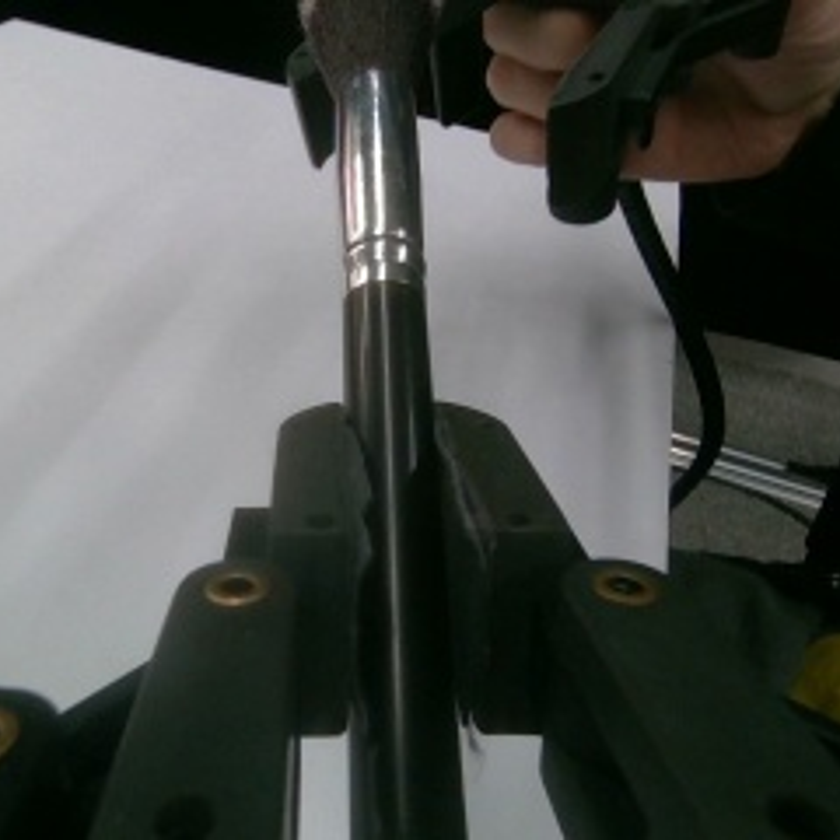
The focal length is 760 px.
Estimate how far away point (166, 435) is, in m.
0.272
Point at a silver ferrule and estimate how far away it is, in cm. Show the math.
Location: (379, 113)
Endpoints: (342, 181), (419, 176)
Apparent size = sqrt((419 - 342)^2 + (181 - 176)^2) = 77 px
Real size: about 1.1 cm
Distance from the camera = focal length * real size / apparent size = 760 * 1.1 / 77 = 10.9 cm
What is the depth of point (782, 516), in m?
1.145
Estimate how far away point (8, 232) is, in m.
0.357
